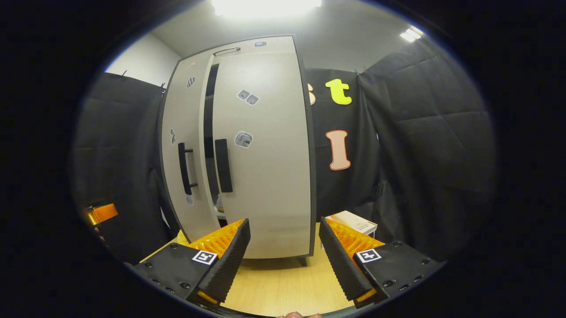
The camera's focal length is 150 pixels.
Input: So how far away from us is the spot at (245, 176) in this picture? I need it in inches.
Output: About 13.5 inches.
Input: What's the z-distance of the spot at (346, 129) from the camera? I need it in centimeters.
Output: Looks like 91.2 centimeters.
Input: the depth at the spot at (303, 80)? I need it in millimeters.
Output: The depth is 329 millimeters.
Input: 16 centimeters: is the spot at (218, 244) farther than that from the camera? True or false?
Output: false
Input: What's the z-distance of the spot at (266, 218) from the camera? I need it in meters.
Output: The camera is 0.368 meters from the spot at (266, 218).
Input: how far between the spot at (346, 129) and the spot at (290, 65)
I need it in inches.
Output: About 28.8 inches apart.
